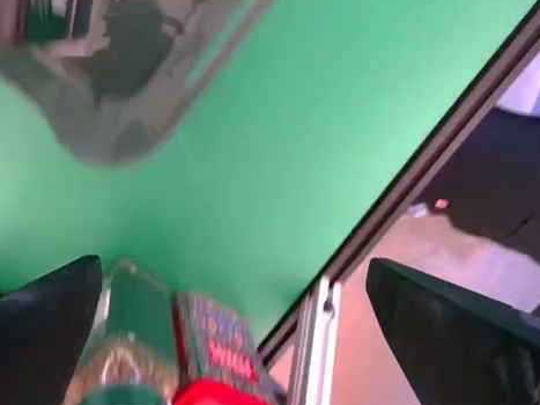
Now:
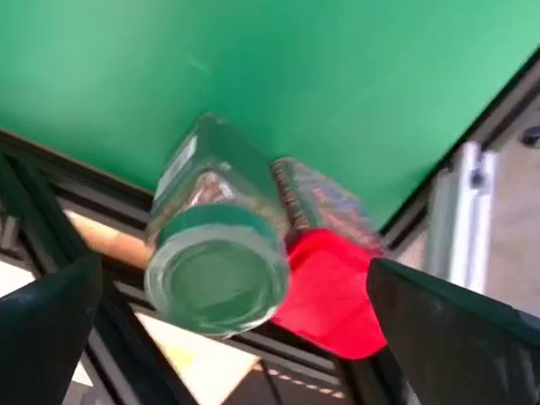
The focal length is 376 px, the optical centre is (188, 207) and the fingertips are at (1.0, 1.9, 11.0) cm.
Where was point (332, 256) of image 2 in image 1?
[213, 402]
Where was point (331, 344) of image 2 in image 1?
out of view
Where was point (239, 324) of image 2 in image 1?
out of view
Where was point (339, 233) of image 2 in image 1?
[221, 372]
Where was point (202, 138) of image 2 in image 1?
[115, 296]
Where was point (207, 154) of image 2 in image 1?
[116, 327]
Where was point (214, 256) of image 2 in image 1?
out of view
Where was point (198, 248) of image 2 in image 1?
out of view
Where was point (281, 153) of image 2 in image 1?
[183, 284]
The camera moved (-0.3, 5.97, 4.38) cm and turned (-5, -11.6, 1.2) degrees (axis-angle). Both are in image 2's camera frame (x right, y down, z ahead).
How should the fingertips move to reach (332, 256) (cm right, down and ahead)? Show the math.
In image 1: (213, 402)
Lens distortion: small
With the camera's turn undone = (213, 402) rotated by (5, 11.6, -1.2) degrees = (293, 367)
Shift in y = 367 − 256 = 111 px
Pixels from centre = 367 − 207 = 160 px
Depth = (focal length × move down − pixels from centre × move ahead) ÷ shift = (376 × 5.97 − 160 × 4.38) ÷ 111 = (2244.72 − 700.8) ÷ 111 = 1543.92 ÷ 111 = 13.9 cm
Right of the camera = (x − centre x) × depth ÷ focal length = (332 − 188) × 13.9 ÷ 376 = 5.3 cm
Down from the camera = (y − centre y) × depth ÷ focal length = (256 − 207) × 13.9 ÷ 376 = 1.8 cm
From the fingertips = (right, down, depth) − fingertips = (5.3, 1.8, 13.9) − (1.0, 1.9, 11.0) = (4.3, -0.1, 2.9) cm
Between the fingers? no
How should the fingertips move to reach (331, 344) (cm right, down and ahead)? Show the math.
In image 1: out of view, so can't triangulate
Depth ≈ 16.5 cm
Right of the camera = (x − centre x) × depth ÷ focal length = (331 − 188) × 16.5 ÷ 376 = 6.3 cm
Down from the camera = (y − centre y) × depth ÷ focal length = (344 − 207) × 16.5 ÷ 376 = 6.0 cm
From the fingertips = (right, down, depth) − fingertips = (6.3, 6.0, 16.5) − (1.0, 1.9, 11.0) = (5.3, 4.1, 5.5) cm
Between the fingers? no
